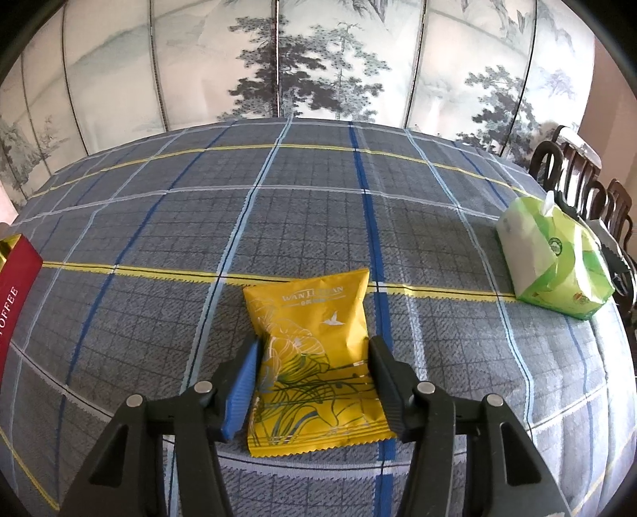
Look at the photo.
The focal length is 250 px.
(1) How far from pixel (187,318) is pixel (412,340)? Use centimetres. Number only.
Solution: 13.6
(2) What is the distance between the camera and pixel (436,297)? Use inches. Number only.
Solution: 5.9
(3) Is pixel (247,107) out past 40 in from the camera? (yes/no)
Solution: no
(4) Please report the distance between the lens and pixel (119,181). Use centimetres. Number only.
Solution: 25.2
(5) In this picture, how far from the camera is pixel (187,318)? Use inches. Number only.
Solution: 5.3
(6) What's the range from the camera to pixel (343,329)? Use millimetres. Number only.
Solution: 107
